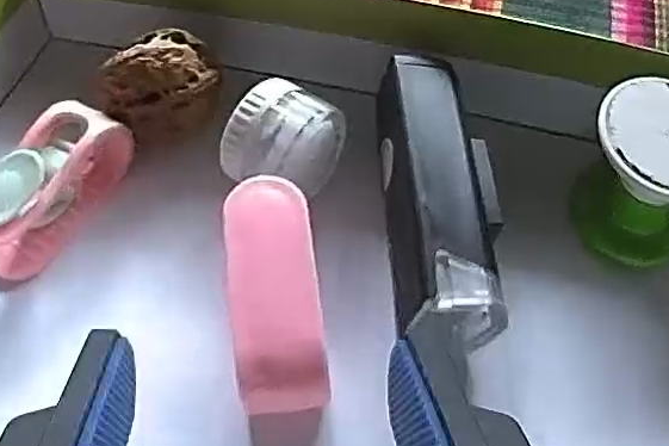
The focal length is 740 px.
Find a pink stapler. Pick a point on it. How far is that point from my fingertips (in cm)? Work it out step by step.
Where the fingertips would meet: at (261, 366), depth ~ 12.9 cm
Pink stapler: at (70, 159), depth ~ 17.1 cm
Ahead = object depth - fingertip depth = 17.1 - 12.9 = 4.2 cm
Right of the fingertips ~ -4.5 cm
Down from the fingertips ~ -3.8 cm
Distance = sqrt(ahead**2 + right**2 + down**2) = sqrt(4.2**2 + (-4.5)**2 + (-3.8)**2) = 7.2 cm
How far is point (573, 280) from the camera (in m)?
0.16
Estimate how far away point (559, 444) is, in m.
0.14
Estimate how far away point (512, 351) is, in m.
0.15
